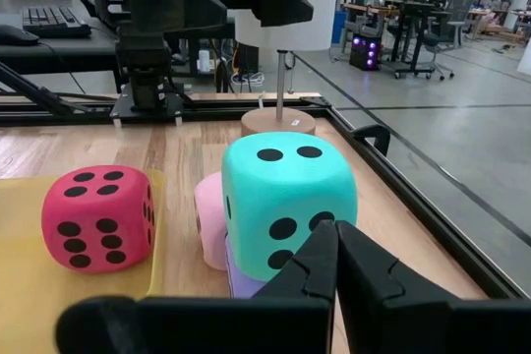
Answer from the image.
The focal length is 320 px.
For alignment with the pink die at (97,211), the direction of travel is left.
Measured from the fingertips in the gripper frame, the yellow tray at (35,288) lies 0.255 m to the left, 0.140 m down and 0.138 m forward.
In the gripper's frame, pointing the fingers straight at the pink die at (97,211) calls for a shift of 0.190 m to the left and 0.068 m down.
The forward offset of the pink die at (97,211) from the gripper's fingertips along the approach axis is 0.149 m.
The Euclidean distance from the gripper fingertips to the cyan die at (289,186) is 0.078 m.
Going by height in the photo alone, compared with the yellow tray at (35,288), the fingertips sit higher.
